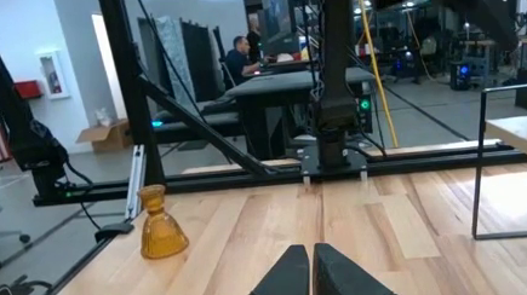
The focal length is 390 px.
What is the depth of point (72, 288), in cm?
49.7
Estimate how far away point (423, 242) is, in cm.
48.9
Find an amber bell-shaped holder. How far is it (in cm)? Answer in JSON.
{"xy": [164, 239], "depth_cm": 54.4}
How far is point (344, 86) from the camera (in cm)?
67.7
